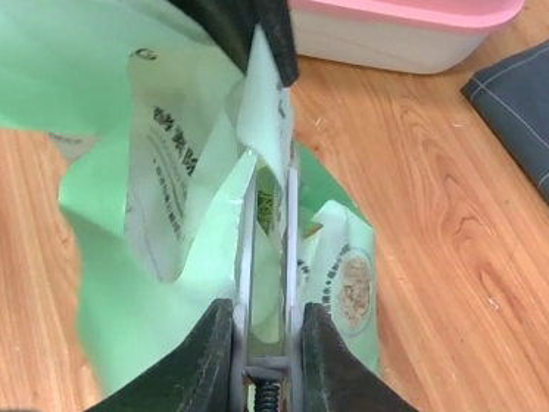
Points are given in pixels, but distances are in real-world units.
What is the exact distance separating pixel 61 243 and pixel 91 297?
22.0 cm

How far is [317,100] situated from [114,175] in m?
0.334

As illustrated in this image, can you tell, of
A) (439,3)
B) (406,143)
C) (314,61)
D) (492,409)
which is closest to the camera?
(492,409)

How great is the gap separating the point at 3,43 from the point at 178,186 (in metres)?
0.082

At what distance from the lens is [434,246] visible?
0.423m

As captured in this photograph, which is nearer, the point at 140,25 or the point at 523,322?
the point at 140,25

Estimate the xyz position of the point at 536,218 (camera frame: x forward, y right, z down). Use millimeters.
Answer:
(447, 209, 10)

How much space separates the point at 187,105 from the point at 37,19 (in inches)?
2.38

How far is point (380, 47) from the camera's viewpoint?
0.477 meters

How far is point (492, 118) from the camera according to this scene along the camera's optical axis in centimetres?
48.5

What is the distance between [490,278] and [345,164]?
141 millimetres

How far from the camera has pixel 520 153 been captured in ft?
1.533

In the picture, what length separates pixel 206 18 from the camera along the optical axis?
16.8 centimetres

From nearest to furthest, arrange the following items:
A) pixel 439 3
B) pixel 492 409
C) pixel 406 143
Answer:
pixel 492 409
pixel 439 3
pixel 406 143

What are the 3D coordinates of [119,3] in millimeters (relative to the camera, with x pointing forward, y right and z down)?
(185, -48, -63)

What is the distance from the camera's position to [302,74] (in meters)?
0.502

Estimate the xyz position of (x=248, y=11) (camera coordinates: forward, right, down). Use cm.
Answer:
(15.3, -0.7, -5.1)

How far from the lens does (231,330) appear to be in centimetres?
12.3

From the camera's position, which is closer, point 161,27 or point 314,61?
point 161,27

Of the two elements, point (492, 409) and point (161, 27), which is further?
point (492, 409)

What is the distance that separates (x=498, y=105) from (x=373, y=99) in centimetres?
10.6

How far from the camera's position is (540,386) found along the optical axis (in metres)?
0.372

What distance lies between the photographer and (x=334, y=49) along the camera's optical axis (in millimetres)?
489
